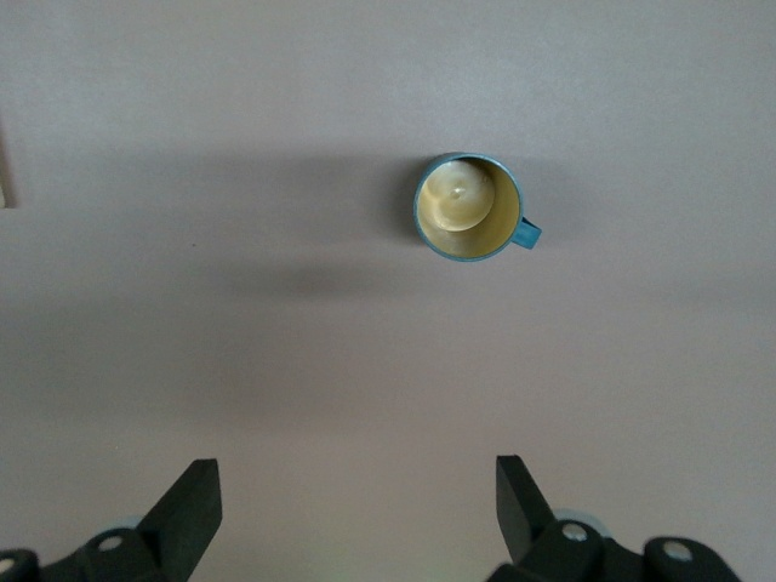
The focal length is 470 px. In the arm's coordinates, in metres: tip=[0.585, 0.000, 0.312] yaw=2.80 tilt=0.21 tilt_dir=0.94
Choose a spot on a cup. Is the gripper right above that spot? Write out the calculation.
Cup: pixel (467, 211)
Going straight down, the gripper lands at: (396, 251)
Error right in the picture ~ 0.069 m
Error up in the picture ~ 0.039 m
Picture right, in the arm's axes = (cos(yaw), sin(yaw)) = (cos(2.80), sin(2.80)) = (-0.942, 0.335)
Picture up, in the arm's axes = (-sin(yaw), cos(yaw)) = (-0.335, -0.942)
Move = error right * picture right + error up * picture up = 0.069 * (-0.942, 0.335) + 0.039 * (-0.335, -0.942) = (-0.078, -0.014) m
New position = tip + move = (0.585, 0.000) + (-0.078, -0.014) = (0.507, -0.014) m
Distance to move = sqrt((-0.078)**2 + (-0.014)**2) = 0.079 m
Lined up (within 0.02 m)? 0.079 >= 0.02, so no
